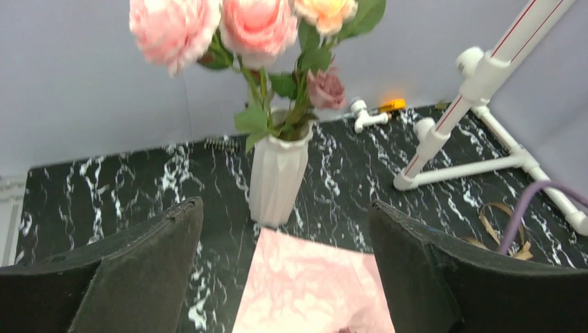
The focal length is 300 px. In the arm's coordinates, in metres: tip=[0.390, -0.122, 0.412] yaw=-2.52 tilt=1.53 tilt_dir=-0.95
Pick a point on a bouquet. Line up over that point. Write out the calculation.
Bouquet: pixel (229, 35)
Spot straight below the gripper: below the picture
Gap right in the picture ≈ -0.047 m
Gap up in the picture ≈ 0.166 m
Picture right, in the arm's axes = (cos(yaw), sin(yaw)) = (cos(-2.52), sin(-2.52)) = (-0.813, -0.582)
Picture up, in the arm's axes = (-sin(yaw), cos(yaw)) = (0.582, -0.813)
Move = gap right * picture right + gap up * picture up = -0.047 * (-0.813, -0.582) + 0.166 * (0.582, -0.813) = (0.135, -0.108) m
Goal = tip + move = (0.390, -0.122) + (0.135, -0.108) = (0.525, -0.230) m
Length of the move = sqrt(0.135^2 + (-0.108)^2) = 0.173 m
Lined up already (within 0.02 m)? 0.173 >= 0.02, so no
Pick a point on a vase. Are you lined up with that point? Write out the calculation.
Vase: pixel (280, 156)
Spot straight below the gripper: below the picture
Gap right in the picture ≈ 0.018 m
Gap up in the picture ≈ 0.176 m
Picture right, in the arm's axes = (cos(yaw), sin(yaw)) = (cos(-2.52), sin(-2.52)) = (-0.813, -0.582)
Picture up, in the arm's axes = (-sin(yaw), cos(yaw)) = (0.582, -0.813)
Move = gap right * picture right + gap up * picture up = 0.018 * (-0.813, -0.582) + 0.176 * (0.582, -0.813) = (0.088, -0.154) m
Goal = tip + move = (0.390, -0.122) + (0.088, -0.154) = (0.478, -0.276) m
Length of the move = sqrt(0.088^2 + (-0.154)^2) = 0.177 m
Lined up (within 0.02 m)? 0.177 >= 0.02, so no
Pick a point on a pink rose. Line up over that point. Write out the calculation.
Pink rose: pixel (174, 24)
Spot straight below the gripper: below the picture
Gap right in the picture ≈ -0.081 m
Gap up in the picture ≈ 0.128 m
Picture right, in the arm's axes = (cos(yaw), sin(yaw)) = (cos(-2.52), sin(-2.52)) = (-0.813, -0.582)
Picture up, in the arm's axes = (-sin(yaw), cos(yaw)) = (0.582, -0.813)
Move = gap right * picture right + gap up * picture up = -0.081 * (-0.813, -0.582) + 0.128 * (0.582, -0.813) = (0.140, -0.057) m
Goal = tip + move = (0.390, -0.122) + (0.140, -0.057) = (0.530, -0.179) m
Length of the move = sqrt(0.140^2 + (-0.057)^2) = 0.151 m
Lined up already (within 0.02 m)? 0.151 >= 0.02, so no
